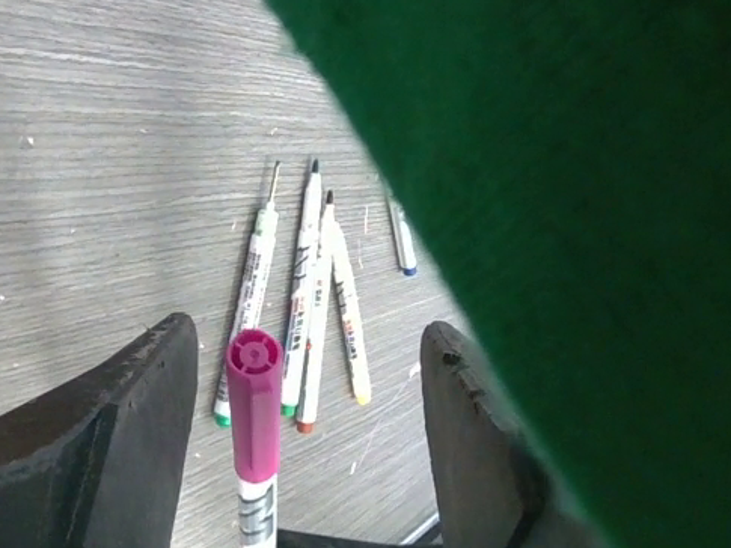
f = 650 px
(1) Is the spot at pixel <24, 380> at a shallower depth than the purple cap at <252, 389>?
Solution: nope
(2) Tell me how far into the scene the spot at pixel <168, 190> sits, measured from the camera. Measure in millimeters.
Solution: 252 mm
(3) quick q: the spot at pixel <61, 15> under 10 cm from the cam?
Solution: nope
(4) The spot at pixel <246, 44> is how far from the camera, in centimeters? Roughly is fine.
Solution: 27 cm
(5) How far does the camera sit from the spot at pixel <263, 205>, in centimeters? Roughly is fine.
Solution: 30 cm
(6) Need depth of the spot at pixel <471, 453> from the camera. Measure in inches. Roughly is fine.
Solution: 4 in
